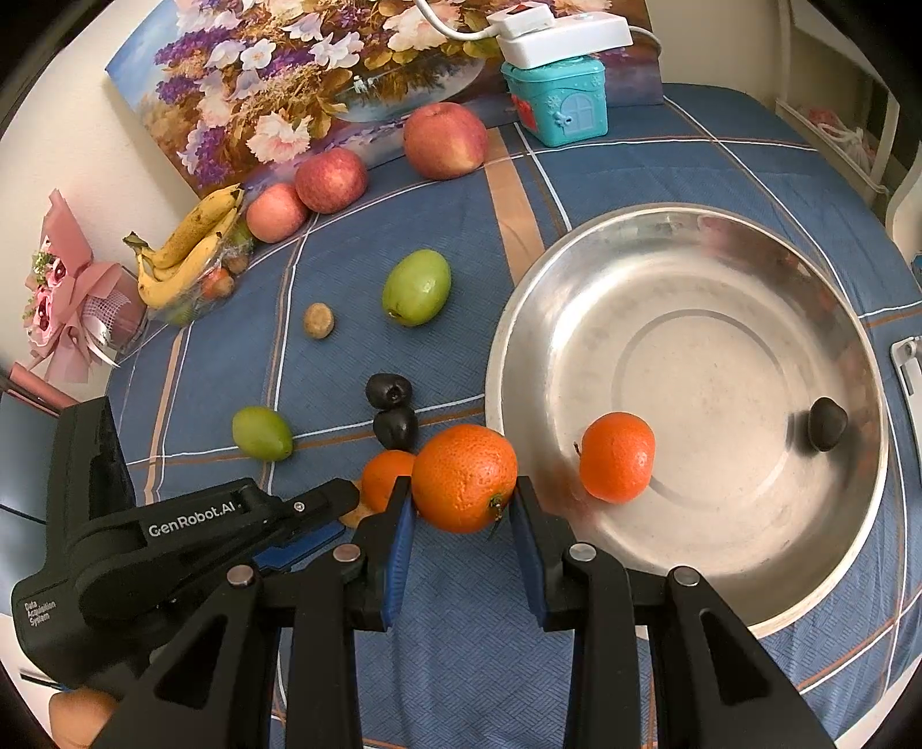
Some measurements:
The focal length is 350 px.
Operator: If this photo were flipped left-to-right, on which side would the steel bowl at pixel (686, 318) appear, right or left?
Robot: Left.
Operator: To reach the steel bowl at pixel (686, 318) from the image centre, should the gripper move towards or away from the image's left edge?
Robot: Away from.
